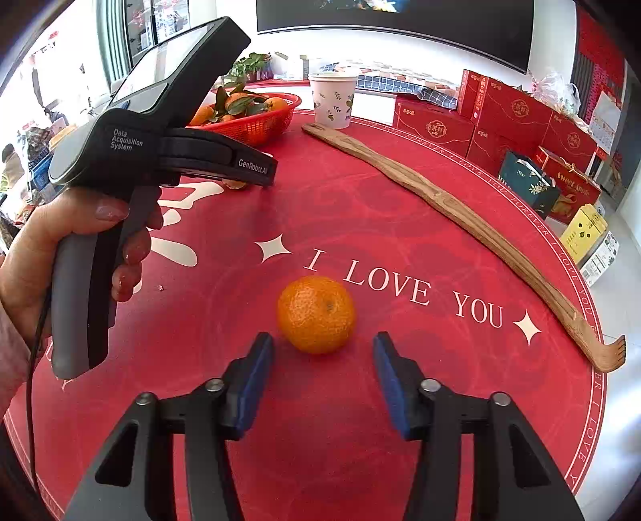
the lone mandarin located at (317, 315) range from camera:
104 millimetres
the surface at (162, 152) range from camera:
75 millimetres
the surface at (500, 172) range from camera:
902 millimetres
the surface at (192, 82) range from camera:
76 millimetres
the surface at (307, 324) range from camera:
103 millimetres
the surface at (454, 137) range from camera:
990 millimetres
